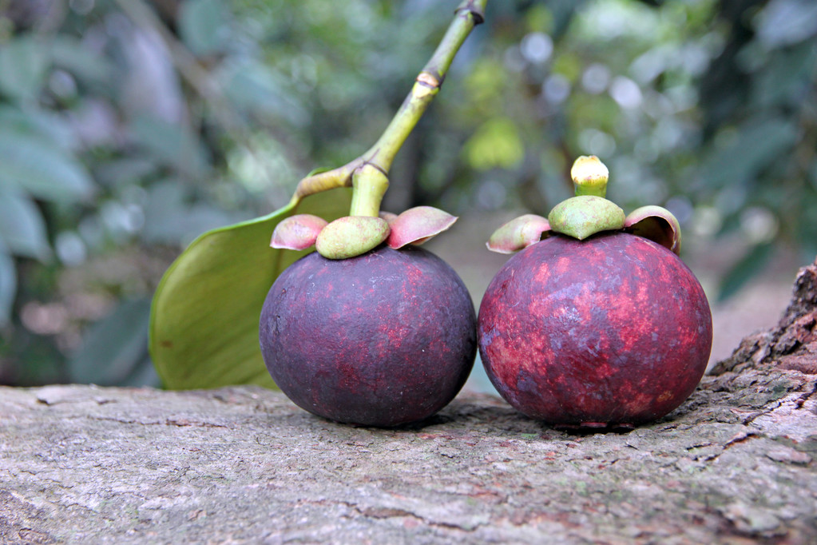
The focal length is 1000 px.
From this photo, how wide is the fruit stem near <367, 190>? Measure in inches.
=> 0.4 inches
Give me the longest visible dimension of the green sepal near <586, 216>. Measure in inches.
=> 0.8 inches
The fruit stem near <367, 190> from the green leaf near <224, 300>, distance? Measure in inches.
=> 2.5 inches
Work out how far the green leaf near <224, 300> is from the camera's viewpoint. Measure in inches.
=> 12.2 inches
